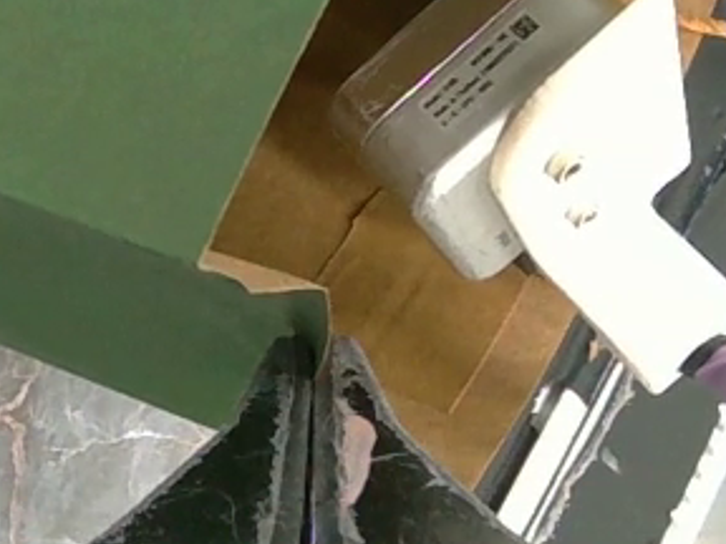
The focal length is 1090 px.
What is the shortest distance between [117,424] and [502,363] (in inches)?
7.20

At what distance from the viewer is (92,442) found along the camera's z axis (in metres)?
0.347

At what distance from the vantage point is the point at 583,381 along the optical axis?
419 mm

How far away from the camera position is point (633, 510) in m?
0.421

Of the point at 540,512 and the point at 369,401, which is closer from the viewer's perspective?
the point at 369,401

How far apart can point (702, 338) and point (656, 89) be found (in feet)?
0.136

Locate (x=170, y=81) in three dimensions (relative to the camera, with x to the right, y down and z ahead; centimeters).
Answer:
(-2.0, -1.9, 10.9)

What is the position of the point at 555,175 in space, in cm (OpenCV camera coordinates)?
(2.7, -1.4, 15.5)

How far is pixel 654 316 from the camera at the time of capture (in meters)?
0.172

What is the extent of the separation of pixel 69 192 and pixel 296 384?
3.3 cm

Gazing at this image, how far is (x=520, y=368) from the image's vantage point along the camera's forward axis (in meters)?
0.205

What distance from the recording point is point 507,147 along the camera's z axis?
0.151 meters

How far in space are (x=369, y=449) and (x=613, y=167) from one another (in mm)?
77

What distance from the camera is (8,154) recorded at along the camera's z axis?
0.108m

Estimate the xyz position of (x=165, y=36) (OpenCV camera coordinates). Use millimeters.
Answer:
(-20, -24, 111)

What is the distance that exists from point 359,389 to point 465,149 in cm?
4.7

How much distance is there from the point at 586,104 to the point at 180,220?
69 mm

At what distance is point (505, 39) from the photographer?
15.6 cm

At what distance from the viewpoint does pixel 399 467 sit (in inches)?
3.82
